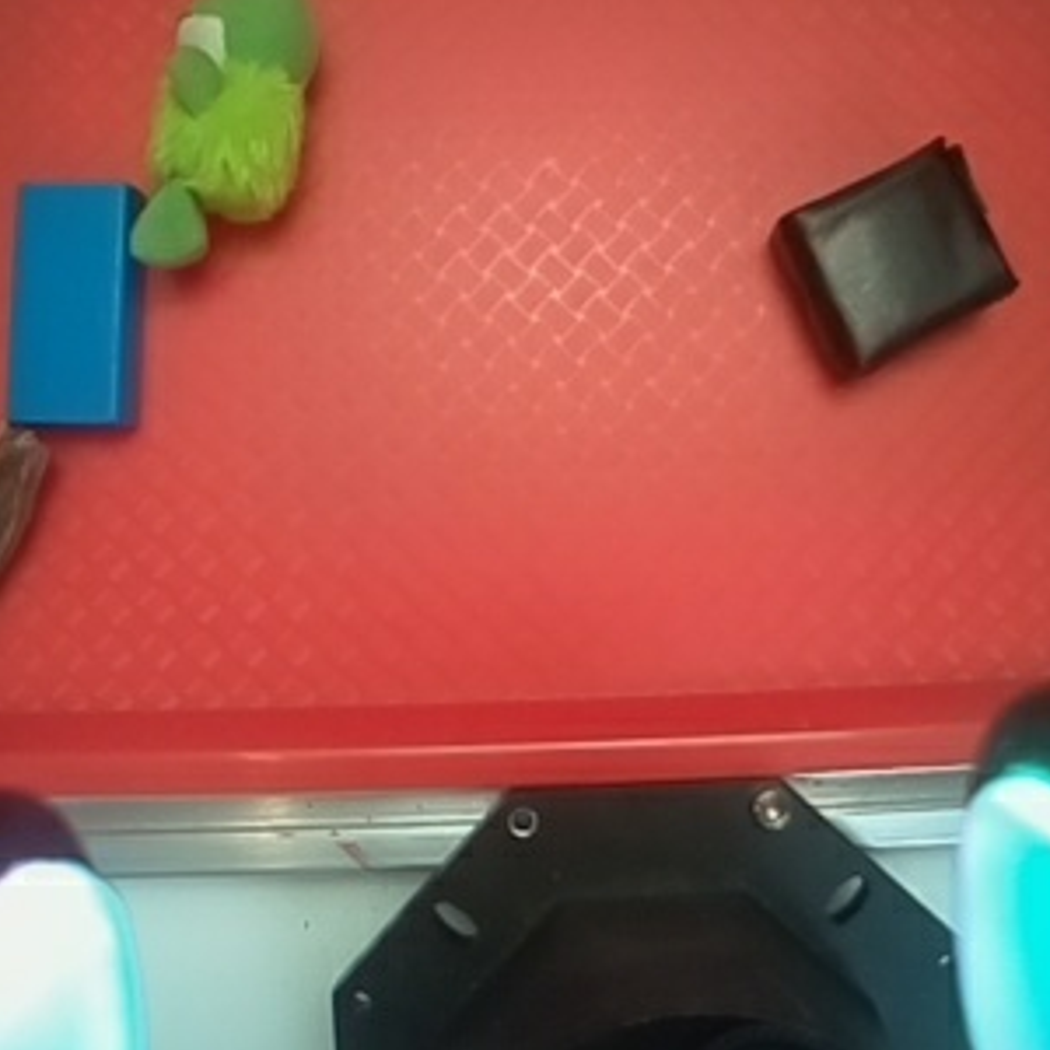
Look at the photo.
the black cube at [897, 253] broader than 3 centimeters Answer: yes
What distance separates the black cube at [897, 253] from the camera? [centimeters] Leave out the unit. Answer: 28.4
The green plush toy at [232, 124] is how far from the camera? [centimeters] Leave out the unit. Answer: 26.5
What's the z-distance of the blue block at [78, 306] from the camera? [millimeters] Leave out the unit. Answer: 285
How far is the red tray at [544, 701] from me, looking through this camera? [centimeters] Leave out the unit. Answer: 29.4
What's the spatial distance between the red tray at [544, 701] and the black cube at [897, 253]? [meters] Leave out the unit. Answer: 0.143
